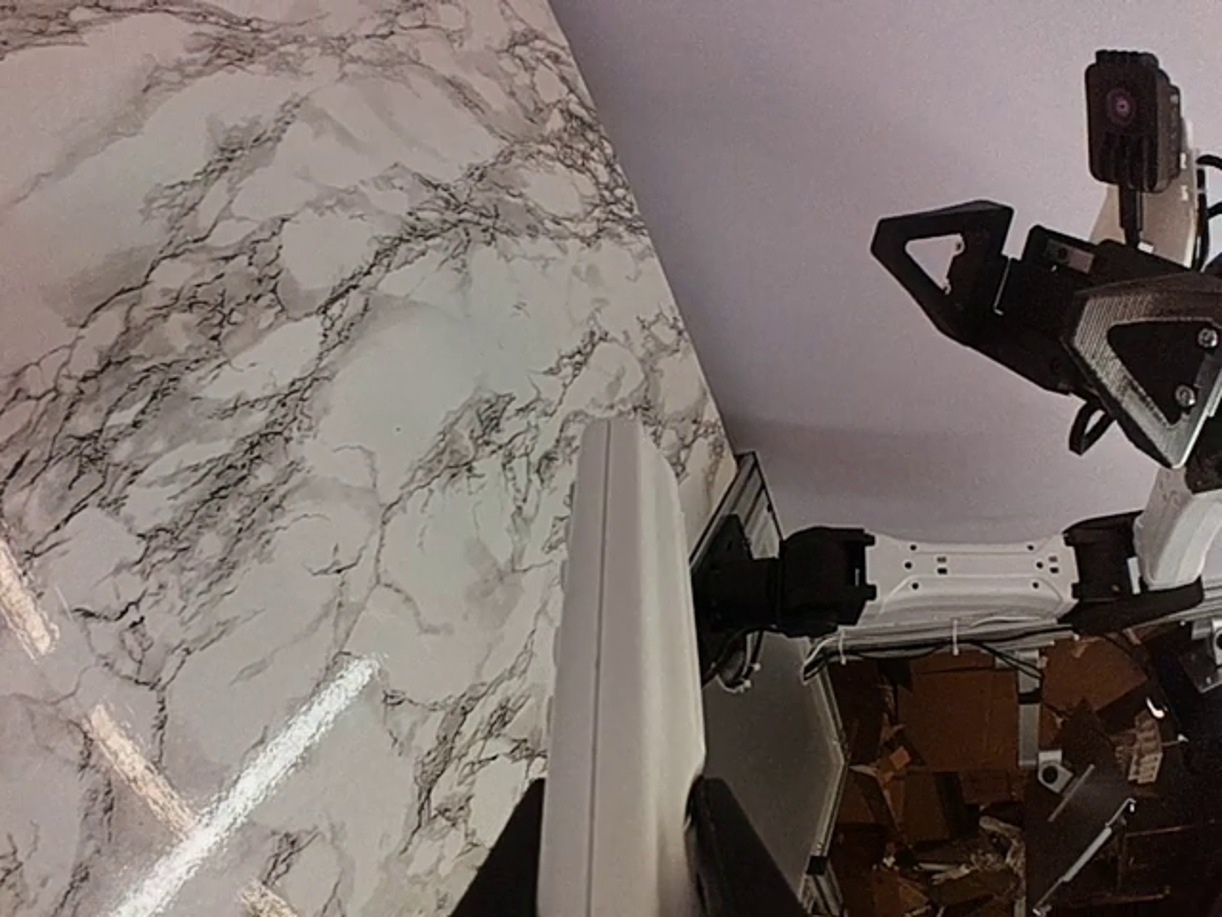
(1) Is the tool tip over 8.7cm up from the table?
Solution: Yep.
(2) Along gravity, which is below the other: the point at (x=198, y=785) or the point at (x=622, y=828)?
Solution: The point at (x=198, y=785).
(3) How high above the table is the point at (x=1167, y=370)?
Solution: 33.6cm.
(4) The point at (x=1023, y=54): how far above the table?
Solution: 41.5cm.
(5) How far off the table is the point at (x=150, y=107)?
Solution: 0.0cm.
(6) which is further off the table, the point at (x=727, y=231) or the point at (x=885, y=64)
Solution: The point at (x=885, y=64).
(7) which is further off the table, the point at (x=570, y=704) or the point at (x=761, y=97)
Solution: The point at (x=570, y=704).
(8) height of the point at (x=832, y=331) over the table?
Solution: 13.6cm.
